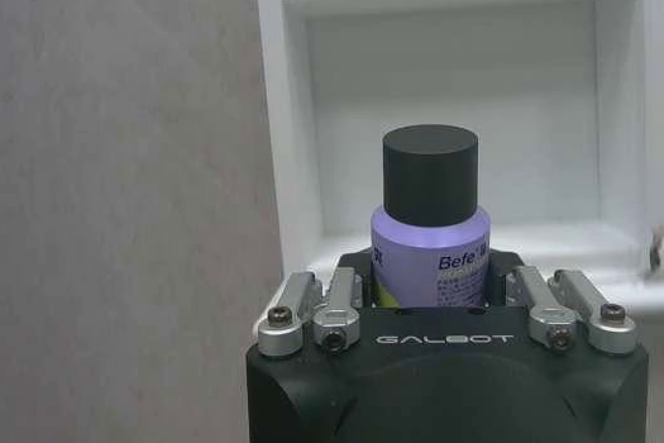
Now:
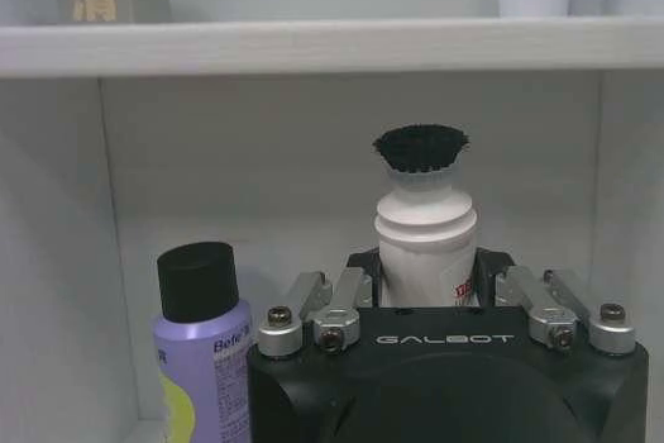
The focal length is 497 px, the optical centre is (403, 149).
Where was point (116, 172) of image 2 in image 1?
[318, 75]
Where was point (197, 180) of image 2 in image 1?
[366, 76]
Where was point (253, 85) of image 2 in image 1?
[398, 18]
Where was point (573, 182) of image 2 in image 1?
[581, 63]
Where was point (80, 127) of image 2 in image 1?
[308, 43]
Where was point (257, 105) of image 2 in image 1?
[400, 30]
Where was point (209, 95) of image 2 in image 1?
[373, 26]
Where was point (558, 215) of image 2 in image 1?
[574, 83]
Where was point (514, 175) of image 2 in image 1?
[547, 61]
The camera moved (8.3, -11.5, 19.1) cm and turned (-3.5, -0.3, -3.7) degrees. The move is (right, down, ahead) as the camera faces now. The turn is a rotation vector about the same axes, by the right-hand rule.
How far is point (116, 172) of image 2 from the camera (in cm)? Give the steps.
Match in image 1: (318, 75)
Lens distortion: small
With the camera's turn undone = (318, 75) rotated by (3.5, 0.3, 3.7) degrees = (326, 38)
Shift in x = 326 − 116 = 210 px
Pixels from centre = 326 − 403 = -77 px
Depth = (focal length × move right − pixels from centre × move ahead) ÷ shift = (497 × 8.3 − (-77) × 19.1) ÷ 210 = (4125.1 − (-1470.7)) ÷ 210 = 5595.8 ÷ 210 = 26.6 cm
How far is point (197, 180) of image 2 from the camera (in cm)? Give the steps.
Match in image 1: (366, 76)
Lens distortion: small
With the camera's turn undone = (366, 76) rotated by (3.5, 0.3, 3.7) degrees = (374, 43)
Shift in x = 374 − 197 = 177 px
Pixels from centre = 374 − 403 = -29 px
Depth = (focal length × move right − pixels from centre × move ahead) ÷ shift = (497 × 8.3 − (-29) × 19.1) ÷ 177 = (4125.1 − (-553.9)) ÷ 177 = 4679 ÷ 177 = 26.4 cm
